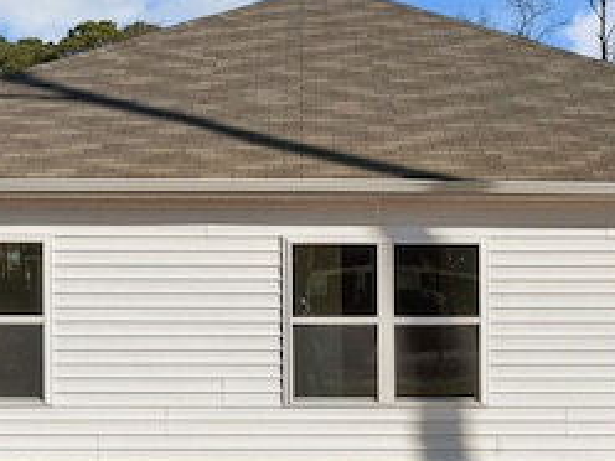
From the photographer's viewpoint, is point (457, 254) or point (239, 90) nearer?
point (457, 254)

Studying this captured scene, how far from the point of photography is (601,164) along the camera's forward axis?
412 inches

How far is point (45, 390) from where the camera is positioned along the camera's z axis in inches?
413

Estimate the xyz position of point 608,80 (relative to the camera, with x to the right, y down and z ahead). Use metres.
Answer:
(3.56, -1.77, 12.79)

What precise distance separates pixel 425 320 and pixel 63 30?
36357 mm

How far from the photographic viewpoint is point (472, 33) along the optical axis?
1433 cm

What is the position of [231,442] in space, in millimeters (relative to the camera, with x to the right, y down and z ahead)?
(-710, 1994, 10416)

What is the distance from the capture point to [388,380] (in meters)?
10.4

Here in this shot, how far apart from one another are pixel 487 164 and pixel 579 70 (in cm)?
333

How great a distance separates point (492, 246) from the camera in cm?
1036

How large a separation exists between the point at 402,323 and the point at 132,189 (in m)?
2.82

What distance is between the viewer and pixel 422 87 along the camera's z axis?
12.5 meters

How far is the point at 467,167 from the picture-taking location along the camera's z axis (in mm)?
10395

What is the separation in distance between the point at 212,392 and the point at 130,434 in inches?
34.4

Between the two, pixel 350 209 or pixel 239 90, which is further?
pixel 239 90

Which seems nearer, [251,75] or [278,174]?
[278,174]

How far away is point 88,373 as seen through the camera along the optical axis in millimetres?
10475

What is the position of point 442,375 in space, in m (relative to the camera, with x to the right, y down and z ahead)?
(1.28, 1.37, 10.41)

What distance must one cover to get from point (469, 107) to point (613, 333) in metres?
3.01

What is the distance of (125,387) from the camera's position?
10.5m

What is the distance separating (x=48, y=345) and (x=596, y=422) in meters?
5.23
